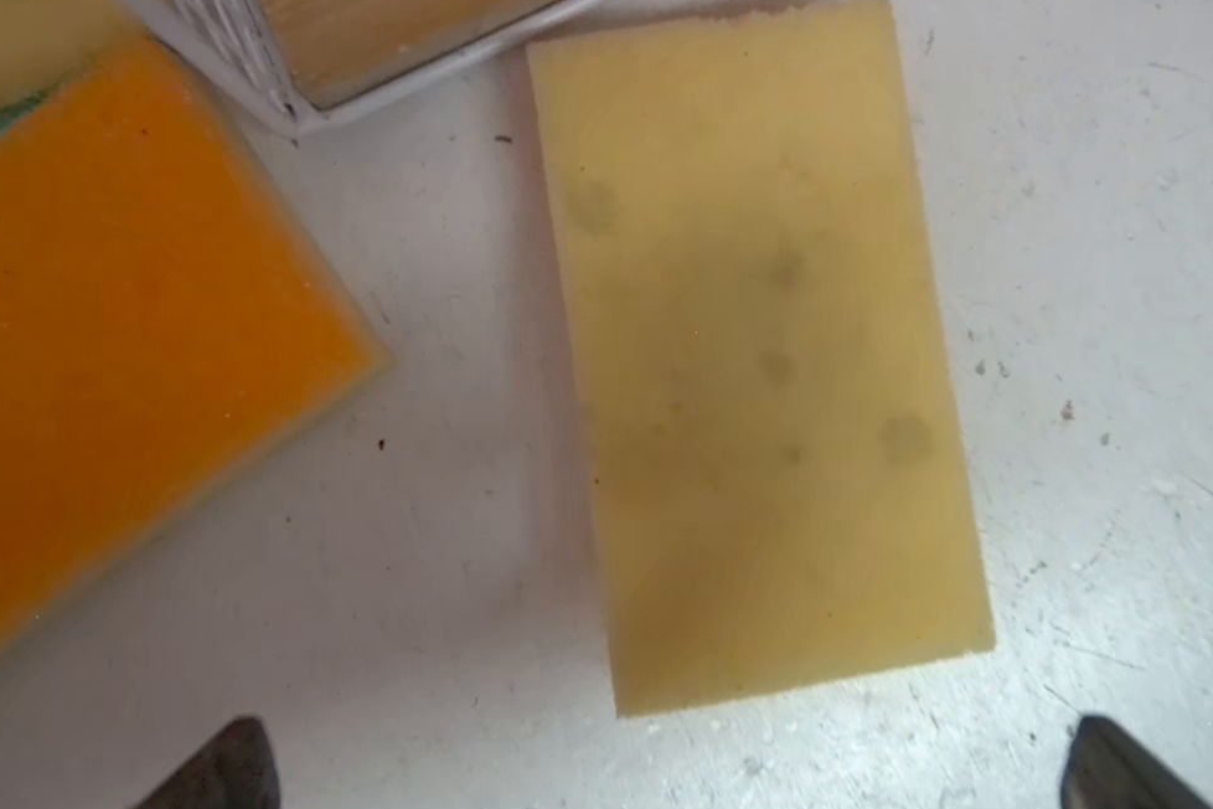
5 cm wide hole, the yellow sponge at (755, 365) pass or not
No.
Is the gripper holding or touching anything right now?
No, the gripper doesn't appear to be holding anything.
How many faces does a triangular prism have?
A triangular prism has five faces.
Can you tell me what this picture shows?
A yellowish rectangular slab with faint dark spots lies on a scuffed pale surface, with part of an orange block and a clear-edged container to its left and the blurry tips of a gripper at the bottom.
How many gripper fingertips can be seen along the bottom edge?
Two
